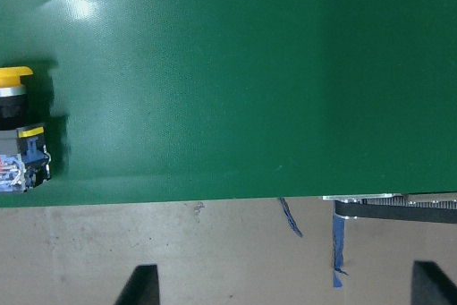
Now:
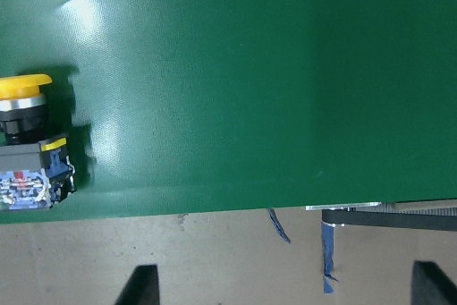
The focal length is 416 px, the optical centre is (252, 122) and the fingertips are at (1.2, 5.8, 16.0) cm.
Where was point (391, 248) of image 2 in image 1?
[399, 243]
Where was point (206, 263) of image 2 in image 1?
[219, 255]
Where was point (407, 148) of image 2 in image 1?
[416, 143]
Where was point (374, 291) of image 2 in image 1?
[382, 286]
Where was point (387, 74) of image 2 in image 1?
[395, 74]
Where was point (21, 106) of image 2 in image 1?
[2, 95]
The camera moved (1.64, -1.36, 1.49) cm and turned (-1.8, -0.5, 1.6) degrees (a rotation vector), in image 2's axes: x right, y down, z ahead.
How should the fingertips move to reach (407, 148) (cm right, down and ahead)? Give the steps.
Same point in image 1: (416, 143)
Lens distortion: small
Corrected for the turn = (416, 143) rotated by (1.8, 0.5, -1.6) degrees = (420, 125)
Parallax in y = 125 - 148 = -23 px
Pixels from centre = 125 - 122 = 3 px
Depth = (focal length * move down - pixels from centre * move ahead) / parallax = (416 * (-1.36) - 3 * 1.49) / (-23) = (-565.76 - 4.47) / (-23) = -570.23 / (-23) = 24.8 cm
Right of the camera = (x - centre x) * depth / focal length = (407 - 252) * 24.8 / 416 = 9.2 cm
Down from the camera = (y - centre y) * depth / focal length = (148 - 122) * 24.8 / 416 = 1.6 cm
From the fingertips = (right, down, depth) - fingertips = (9.2, 1.6, 24.8) - (1.2, 5.8, 16.0) = (8.0, -4.2, 8.8) cm
Would the fingertips close on that exact spot? no
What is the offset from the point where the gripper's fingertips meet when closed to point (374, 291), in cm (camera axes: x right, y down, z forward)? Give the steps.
Same point in image 1: (382, 286)
Lens distortion: small
Corrected for the turn = (382, 286) rotated by (1.8, 0.5, -1.6) degrees = (389, 268)
Parallax in y = 268 - 291 = -23 px
Pixels from centre = 268 - 122 = 146 px
Depth = (focal length * move down - pixels from centre * move ahead) / parallax = (416 * (-1.36) - 146 * 1.49) / (-23) = (-565.76 - 217.54) / (-23) = -783.3 / (-23) = 34.1 cm
Right of the camera = (x - centre x) * depth / focal length = (374 - 252) * 34.1 / 416 = 10.0 cm
Down from the camera = (y - centre y) * depth / focal length = (291 - 122) * 34.1 / 416 = 13.9 cm
From the fingertips = (right, down, depth) - fingertips = (10.0, 13.9, 34.1) - (1.2, 5.8, 16.0) = (8.8, 8.1, 18.1) cm
Would the fingertips close on that exact spot? no
